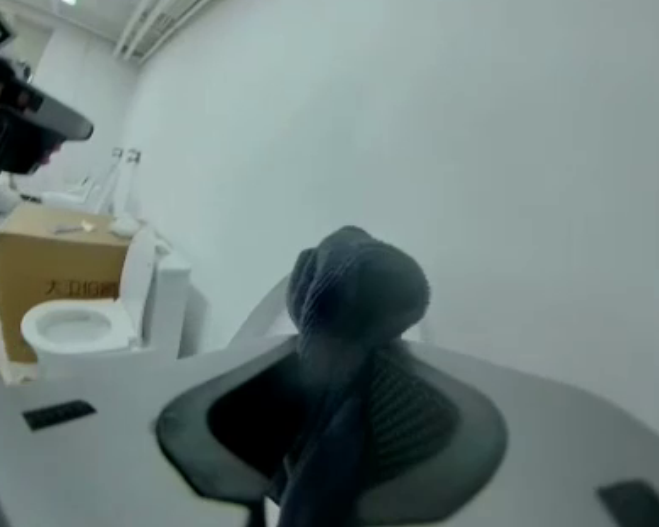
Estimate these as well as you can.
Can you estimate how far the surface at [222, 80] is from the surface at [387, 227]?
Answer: ~44.9 inches.
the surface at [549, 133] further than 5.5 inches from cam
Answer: Yes.
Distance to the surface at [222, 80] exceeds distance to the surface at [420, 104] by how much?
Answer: ~20.9 inches.
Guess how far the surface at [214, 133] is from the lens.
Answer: ~37.8 inches.
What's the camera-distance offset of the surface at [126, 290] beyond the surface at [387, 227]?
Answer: ~18.4 inches.
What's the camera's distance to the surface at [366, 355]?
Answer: ~3.9 inches.
